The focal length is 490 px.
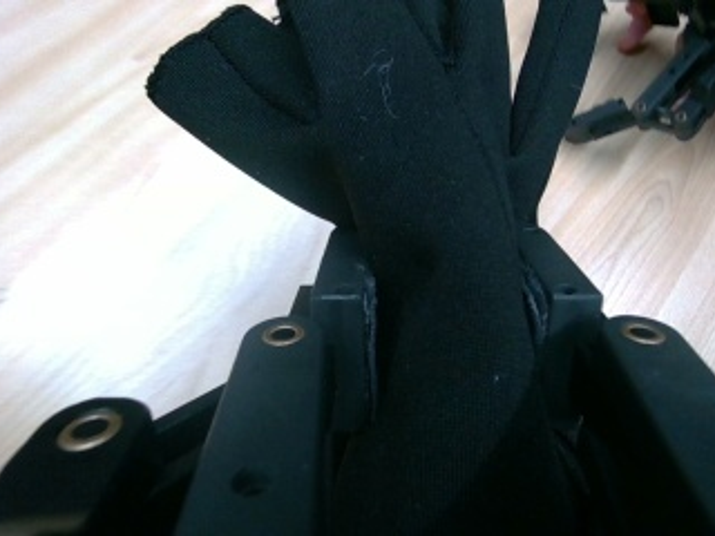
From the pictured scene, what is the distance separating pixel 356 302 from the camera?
8.4 cm

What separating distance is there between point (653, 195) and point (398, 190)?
0.870 feet

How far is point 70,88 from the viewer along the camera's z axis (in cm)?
29.6

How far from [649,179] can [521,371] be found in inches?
10.82

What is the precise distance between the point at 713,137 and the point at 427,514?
1.133 ft

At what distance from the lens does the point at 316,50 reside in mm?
91

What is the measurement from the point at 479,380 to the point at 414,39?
6.4 centimetres

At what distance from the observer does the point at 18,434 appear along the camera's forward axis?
23.5 centimetres

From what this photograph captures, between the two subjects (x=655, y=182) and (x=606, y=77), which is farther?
(x=606, y=77)

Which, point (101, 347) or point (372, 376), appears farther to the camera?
point (101, 347)

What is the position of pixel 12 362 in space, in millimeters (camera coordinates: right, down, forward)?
(-163, 45, 245)

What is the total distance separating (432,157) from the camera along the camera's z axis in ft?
0.294

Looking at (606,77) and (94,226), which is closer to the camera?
(94,226)

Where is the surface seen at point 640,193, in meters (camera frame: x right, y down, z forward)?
(0.176, -0.047, 0.286)

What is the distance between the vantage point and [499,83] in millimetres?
102

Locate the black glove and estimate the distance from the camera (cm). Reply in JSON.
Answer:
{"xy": [432, 224], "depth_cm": 8.8}

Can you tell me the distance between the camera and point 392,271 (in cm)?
9.2

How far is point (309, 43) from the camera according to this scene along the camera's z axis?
91mm
